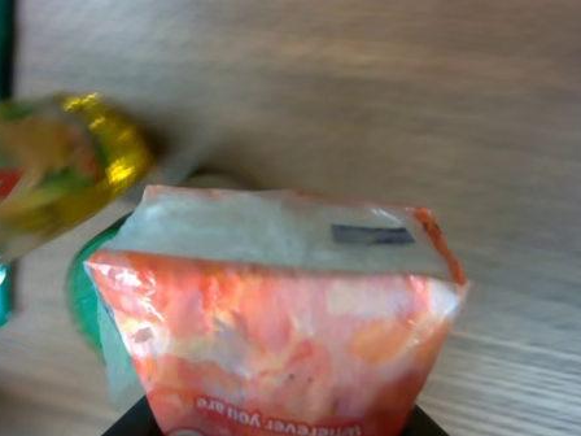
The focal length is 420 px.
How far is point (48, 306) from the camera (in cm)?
28.5
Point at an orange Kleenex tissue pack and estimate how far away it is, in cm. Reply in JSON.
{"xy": [283, 293], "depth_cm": 5.6}
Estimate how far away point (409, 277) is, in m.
0.055
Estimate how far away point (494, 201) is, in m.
0.193
